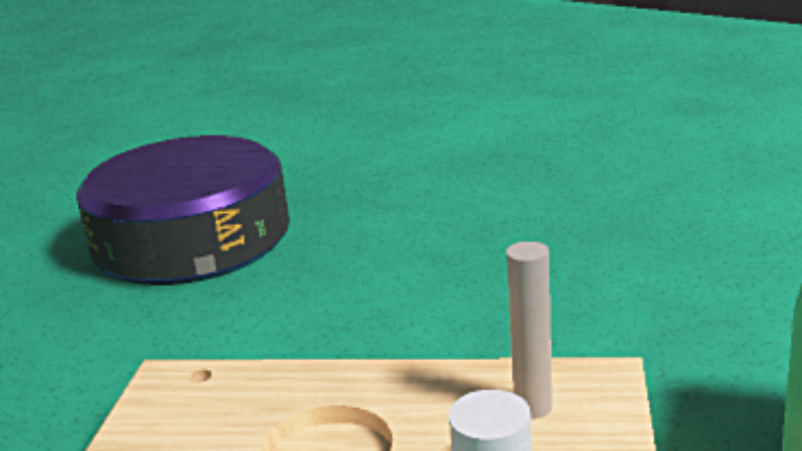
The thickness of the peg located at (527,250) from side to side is 1.0 centimetres.
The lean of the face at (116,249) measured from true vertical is 0°.
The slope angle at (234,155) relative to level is 0°.
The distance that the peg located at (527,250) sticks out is 4.8 centimetres.
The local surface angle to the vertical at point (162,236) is 0°.
